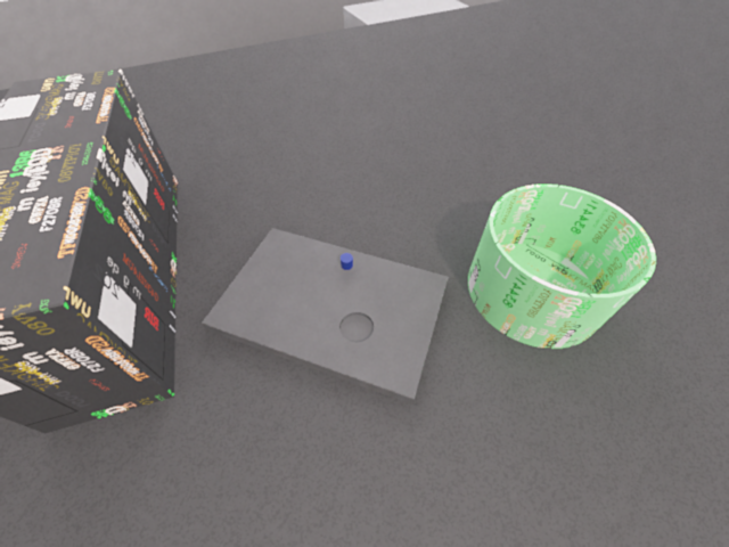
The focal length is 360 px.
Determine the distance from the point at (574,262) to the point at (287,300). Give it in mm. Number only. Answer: 236
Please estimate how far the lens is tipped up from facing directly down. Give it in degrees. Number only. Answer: 38
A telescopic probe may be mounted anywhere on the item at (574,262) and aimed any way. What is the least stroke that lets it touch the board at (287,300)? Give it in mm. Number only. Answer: 18
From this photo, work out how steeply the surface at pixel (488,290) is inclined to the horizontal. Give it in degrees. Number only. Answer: 90
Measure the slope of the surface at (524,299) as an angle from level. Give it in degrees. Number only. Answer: 90
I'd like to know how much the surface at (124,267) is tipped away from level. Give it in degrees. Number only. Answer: 90
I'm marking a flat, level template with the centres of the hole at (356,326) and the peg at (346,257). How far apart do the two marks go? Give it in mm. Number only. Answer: 56
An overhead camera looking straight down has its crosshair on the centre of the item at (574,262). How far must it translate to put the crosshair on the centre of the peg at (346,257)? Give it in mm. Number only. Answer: 149
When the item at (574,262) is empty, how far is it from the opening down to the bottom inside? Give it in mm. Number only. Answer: 62
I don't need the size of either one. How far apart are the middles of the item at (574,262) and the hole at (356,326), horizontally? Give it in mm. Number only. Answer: 145
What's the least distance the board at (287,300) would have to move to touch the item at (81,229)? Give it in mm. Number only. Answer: 21
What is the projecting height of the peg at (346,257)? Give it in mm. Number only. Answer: 10
